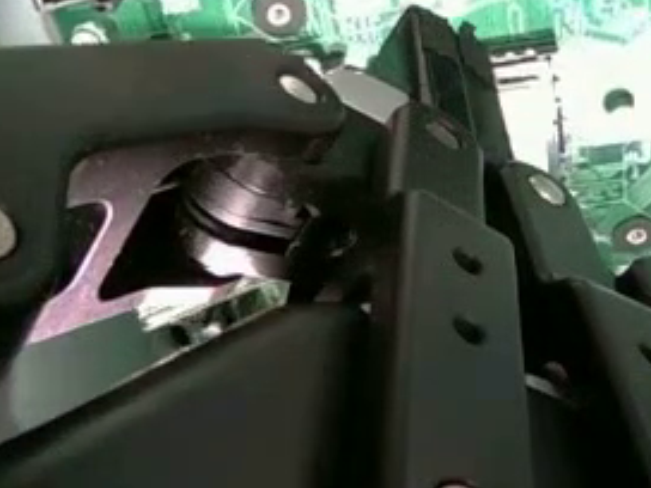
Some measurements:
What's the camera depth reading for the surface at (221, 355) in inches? 3.2
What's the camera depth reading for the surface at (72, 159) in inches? 3.5
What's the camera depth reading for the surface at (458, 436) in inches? 3.0
